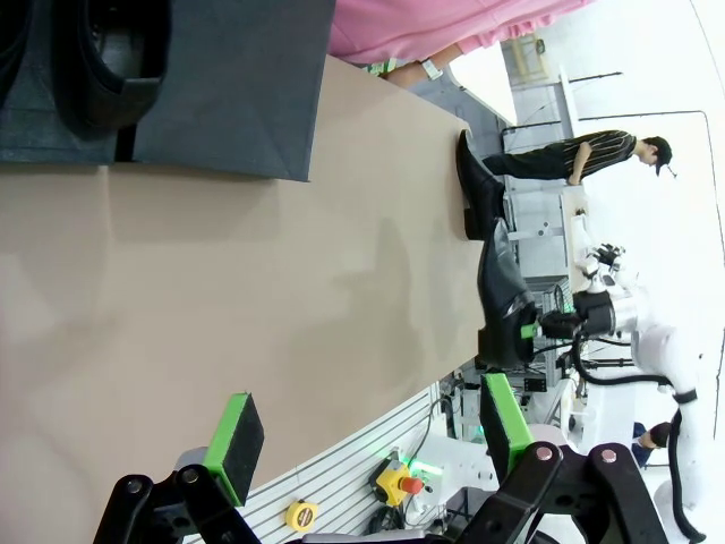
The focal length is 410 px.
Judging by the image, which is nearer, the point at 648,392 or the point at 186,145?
the point at 186,145

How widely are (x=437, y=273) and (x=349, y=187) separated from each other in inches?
11.89

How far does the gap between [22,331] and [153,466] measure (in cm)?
18.8

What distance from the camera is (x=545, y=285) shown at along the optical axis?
2626 millimetres

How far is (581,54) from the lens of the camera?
315.8 centimetres

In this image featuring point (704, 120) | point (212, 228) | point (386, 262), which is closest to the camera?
point (212, 228)

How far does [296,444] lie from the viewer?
1.684ft

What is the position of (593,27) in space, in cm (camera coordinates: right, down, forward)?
(223.1, -242.1, 301.7)

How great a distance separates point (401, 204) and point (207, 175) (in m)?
0.392

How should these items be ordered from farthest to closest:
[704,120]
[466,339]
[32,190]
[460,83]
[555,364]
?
[704,120] → [555,364] → [460,83] → [466,339] → [32,190]

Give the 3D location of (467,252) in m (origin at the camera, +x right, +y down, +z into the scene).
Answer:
(0.250, -0.062, 0.957)

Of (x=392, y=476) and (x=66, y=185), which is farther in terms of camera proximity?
(x=392, y=476)

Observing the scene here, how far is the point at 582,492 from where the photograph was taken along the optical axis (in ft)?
0.298

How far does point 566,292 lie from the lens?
2.448 metres

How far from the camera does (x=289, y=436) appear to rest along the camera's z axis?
1.657ft

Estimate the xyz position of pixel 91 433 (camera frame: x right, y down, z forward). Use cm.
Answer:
(-25.3, 14.5, 30.8)

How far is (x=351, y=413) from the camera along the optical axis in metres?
0.603

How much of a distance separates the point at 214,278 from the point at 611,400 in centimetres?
277.8

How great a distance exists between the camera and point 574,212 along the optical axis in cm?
225.6

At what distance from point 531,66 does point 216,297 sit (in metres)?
4.185

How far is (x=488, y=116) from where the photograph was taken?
3.837 meters

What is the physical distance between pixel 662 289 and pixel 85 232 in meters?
3.847

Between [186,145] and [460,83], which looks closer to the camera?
[186,145]
